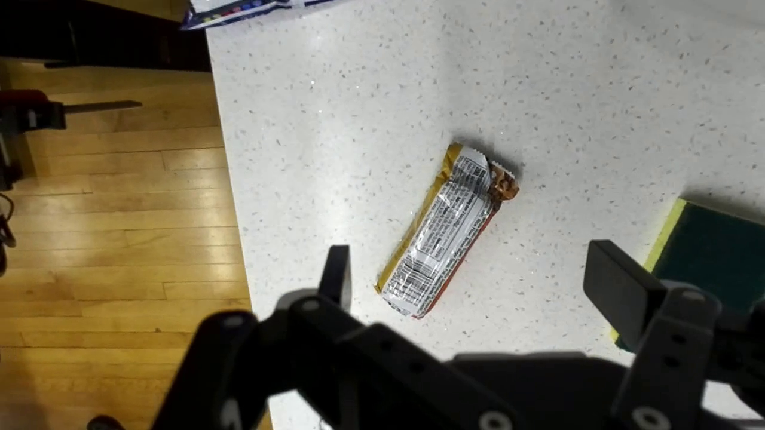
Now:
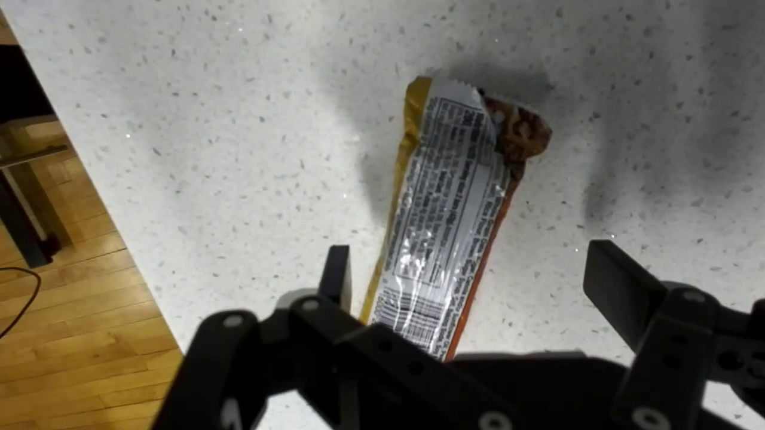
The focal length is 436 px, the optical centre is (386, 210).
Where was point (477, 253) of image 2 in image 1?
[465, 246]
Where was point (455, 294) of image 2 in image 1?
[447, 267]
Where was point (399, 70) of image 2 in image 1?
[443, 134]
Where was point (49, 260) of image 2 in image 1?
[9, 187]
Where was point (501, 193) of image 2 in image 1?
[486, 216]
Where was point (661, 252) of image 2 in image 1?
[561, 269]
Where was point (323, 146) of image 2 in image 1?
[386, 164]
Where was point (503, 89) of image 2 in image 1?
[498, 160]
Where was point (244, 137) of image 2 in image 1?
[339, 148]
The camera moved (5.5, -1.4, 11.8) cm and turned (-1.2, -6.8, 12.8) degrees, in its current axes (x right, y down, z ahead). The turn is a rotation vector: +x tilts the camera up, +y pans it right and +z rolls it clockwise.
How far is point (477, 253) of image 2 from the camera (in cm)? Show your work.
In image 1: (465, 246)
Lens distortion: small
With the camera's turn undone = (465, 246) rotated by (1.2, 6.8, -12.8) degrees = (525, 213)
Shift in x = 525 − 477 = 48 px
Pixels from centre = 525 − 386 = 139 px
Depth = (focal length × move right − pixels from centre × move ahead) ÷ shift = (436 × 5.5 − 139 × 11.8) ÷ 48 = (2398 − 1640.2) ÷ 48 = 757.8 ÷ 48 = 15.8 cm
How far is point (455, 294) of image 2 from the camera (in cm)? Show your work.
In image 1: (447, 267)
Lens distortion: small
With the camera's turn undone = (447, 267) rotated by (1.2, 6.8, -12.8) degrees = (511, 238)
Shift in x = 511 − 455 = 56 px
Pixels from centre = 511 − 386 = 125 px
Depth = (focal length × move right − pixels from centre × move ahead) ÷ shift = (436 × 5.5 − 125 × 11.8) ÷ 56 = (2398 − 1475) ÷ 56 = 923 ÷ 56 = 16.5 cm
